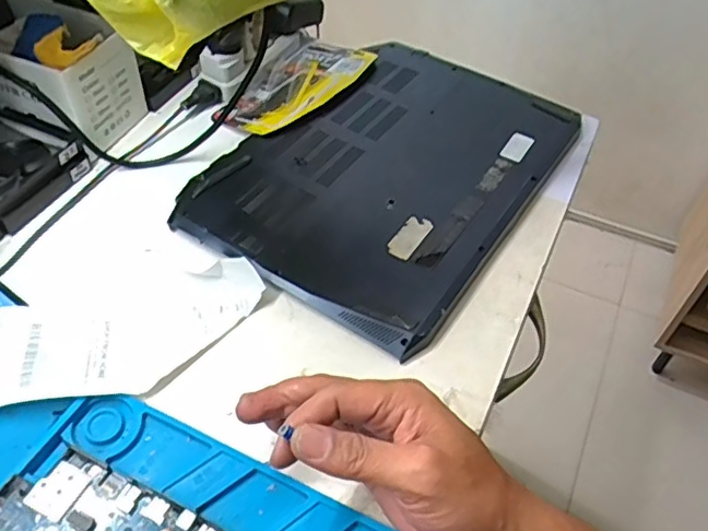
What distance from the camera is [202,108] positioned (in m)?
0.679

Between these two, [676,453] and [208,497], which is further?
[676,453]

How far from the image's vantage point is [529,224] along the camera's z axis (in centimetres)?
55.9

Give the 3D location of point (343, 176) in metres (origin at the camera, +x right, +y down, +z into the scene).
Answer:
(-0.010, -0.082, 0.583)

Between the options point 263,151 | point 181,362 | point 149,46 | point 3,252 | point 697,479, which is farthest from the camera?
point 697,479

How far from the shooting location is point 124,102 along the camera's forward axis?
0.624 meters

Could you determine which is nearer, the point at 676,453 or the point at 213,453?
the point at 213,453

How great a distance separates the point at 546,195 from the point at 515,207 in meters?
0.049

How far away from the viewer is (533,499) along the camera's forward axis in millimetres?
347

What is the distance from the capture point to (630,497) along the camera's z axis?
1174 mm

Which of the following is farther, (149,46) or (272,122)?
(272,122)

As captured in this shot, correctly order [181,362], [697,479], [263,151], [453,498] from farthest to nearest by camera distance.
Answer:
[697,479], [263,151], [181,362], [453,498]

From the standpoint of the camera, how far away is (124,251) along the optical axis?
53.5 cm

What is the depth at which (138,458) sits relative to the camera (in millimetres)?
408

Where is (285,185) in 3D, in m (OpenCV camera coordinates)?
(-0.062, -0.073, 0.576)

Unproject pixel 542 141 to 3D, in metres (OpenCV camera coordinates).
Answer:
(0.183, -0.120, 0.617)

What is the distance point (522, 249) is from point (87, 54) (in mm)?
407

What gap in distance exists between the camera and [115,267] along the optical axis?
522 millimetres

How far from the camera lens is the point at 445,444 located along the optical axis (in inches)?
13.13

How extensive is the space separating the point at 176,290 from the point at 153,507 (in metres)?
0.179

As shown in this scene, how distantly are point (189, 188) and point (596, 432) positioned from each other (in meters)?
0.997

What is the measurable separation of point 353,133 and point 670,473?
95.9 centimetres

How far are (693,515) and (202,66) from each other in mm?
1119
